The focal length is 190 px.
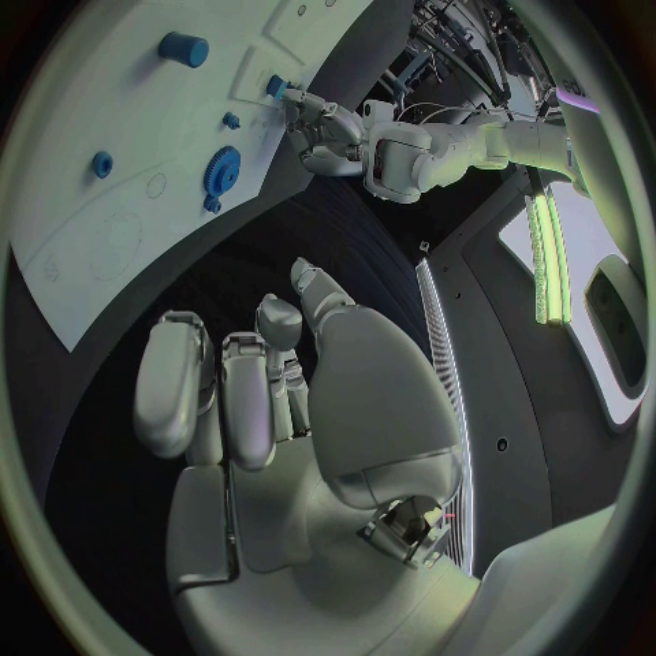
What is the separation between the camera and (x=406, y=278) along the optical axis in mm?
2254

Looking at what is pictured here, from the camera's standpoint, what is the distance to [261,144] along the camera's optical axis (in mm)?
242

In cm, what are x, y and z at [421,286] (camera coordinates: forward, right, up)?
(256.0, 149.5, 49.7)

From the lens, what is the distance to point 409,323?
1.767 m

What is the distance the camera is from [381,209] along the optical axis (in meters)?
2.388

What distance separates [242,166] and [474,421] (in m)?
1.923

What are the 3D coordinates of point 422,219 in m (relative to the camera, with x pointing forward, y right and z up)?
(2.349, 1.485, 1.290)

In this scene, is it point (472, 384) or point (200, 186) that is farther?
point (472, 384)

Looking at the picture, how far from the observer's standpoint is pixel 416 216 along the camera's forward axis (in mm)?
2350

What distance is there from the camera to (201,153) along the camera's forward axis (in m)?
0.147

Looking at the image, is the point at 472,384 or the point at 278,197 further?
the point at 472,384

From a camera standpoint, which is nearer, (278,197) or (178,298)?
(178,298)

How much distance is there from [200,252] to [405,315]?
181.2 cm

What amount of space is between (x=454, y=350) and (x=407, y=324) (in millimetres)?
602

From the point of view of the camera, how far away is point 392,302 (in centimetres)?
165.4

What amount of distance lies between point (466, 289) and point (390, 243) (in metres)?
1.099

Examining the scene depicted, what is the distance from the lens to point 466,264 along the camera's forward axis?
6.255 feet
